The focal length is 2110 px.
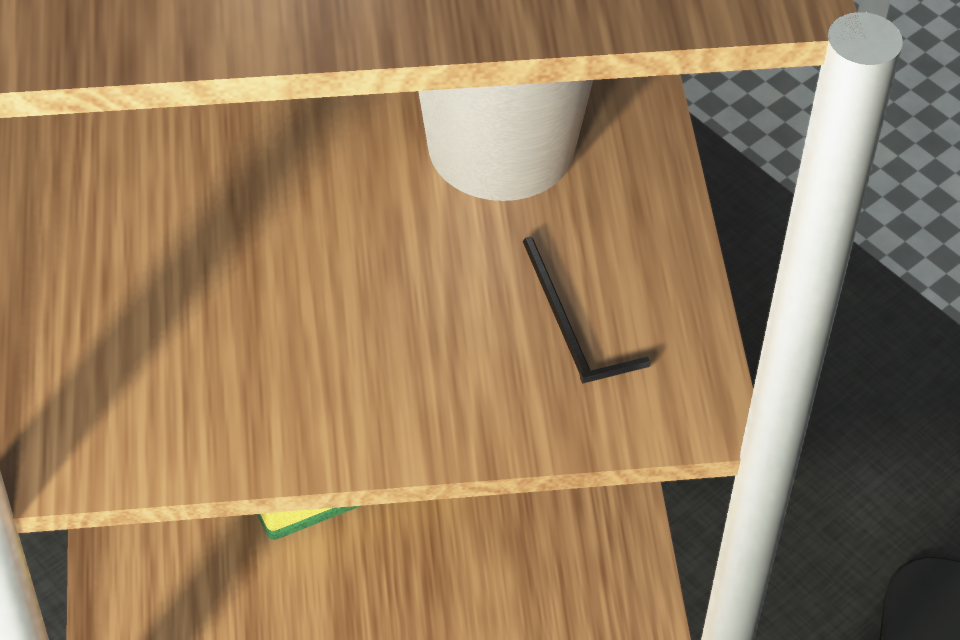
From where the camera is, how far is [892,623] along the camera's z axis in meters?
1.043

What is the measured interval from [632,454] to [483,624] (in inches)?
7.60

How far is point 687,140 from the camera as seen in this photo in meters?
0.743

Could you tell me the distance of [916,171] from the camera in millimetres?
2400

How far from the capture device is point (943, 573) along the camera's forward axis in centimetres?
106.1

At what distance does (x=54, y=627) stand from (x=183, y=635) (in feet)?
0.785

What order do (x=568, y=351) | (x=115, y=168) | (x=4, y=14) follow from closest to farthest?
(x=4, y=14) < (x=568, y=351) < (x=115, y=168)

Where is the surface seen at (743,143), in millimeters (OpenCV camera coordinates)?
(303, -203, 2421)

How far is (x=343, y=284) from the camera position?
0.700 metres

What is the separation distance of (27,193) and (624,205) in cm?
20.5

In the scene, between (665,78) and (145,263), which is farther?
(665,78)

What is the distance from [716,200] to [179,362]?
23.58 inches

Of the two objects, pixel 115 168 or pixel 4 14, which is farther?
pixel 115 168

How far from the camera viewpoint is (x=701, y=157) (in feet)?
4.083

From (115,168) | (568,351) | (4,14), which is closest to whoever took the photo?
(4,14)

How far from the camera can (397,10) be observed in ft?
1.702

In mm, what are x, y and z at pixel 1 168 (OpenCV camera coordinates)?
(-165, -52, 729)

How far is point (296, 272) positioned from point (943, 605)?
48.0 cm

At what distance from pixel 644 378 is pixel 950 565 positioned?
1.443 feet

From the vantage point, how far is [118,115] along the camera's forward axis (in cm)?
74.5

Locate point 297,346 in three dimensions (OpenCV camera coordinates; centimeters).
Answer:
(-5.9, 0.9, 68.4)

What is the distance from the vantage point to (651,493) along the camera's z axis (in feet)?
2.856

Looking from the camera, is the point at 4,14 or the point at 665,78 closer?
the point at 4,14
